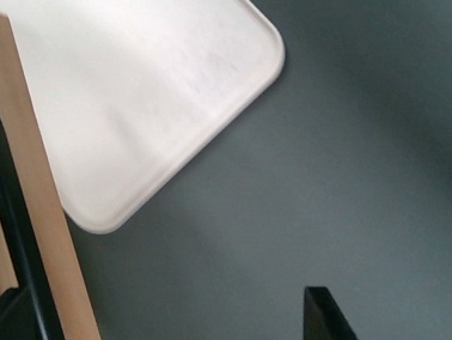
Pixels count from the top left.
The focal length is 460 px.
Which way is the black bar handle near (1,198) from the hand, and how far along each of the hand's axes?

2.8 inches to the left, 0.9 inches up, 1.7 inches forward

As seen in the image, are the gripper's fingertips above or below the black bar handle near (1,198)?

below

